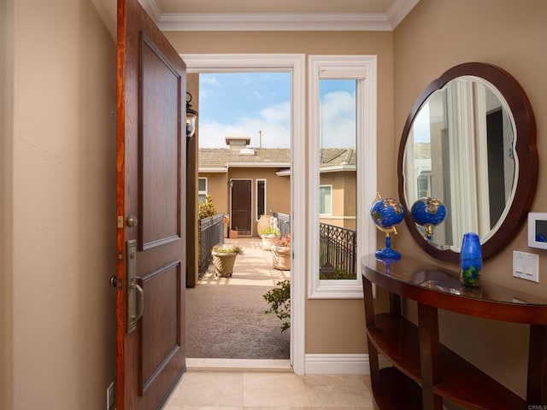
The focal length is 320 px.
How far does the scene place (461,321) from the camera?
5.90 ft

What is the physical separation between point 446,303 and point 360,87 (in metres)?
1.90

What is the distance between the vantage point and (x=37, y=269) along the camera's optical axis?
1261 millimetres

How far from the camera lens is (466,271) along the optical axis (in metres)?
1.41

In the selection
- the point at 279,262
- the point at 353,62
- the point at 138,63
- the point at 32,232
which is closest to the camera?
the point at 32,232

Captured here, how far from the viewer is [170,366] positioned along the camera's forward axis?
7.33 ft

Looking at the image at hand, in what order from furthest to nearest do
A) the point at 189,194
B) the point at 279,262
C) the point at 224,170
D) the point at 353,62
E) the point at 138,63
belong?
the point at 224,170 → the point at 279,262 → the point at 189,194 → the point at 353,62 → the point at 138,63

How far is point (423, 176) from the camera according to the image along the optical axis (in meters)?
2.12

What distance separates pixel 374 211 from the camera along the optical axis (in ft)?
7.16

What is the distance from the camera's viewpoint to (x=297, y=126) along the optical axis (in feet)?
8.32

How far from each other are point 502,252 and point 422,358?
2.04 feet

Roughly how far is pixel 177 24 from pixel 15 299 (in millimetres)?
2254

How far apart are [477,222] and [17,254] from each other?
2.02 m

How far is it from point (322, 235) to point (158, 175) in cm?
136

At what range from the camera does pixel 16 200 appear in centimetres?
115

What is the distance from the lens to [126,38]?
63.3 inches

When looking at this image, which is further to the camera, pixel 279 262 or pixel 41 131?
pixel 279 262

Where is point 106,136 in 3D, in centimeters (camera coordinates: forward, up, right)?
(178, 38, -93)

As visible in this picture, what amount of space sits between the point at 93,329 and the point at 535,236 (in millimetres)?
2112

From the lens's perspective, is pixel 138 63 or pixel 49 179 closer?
pixel 49 179

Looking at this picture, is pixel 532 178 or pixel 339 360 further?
pixel 339 360

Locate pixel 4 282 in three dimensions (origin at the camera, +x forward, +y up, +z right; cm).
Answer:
(112, -27, -94)

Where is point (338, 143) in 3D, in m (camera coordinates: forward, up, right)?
(2.64, 0.51, 0.53)
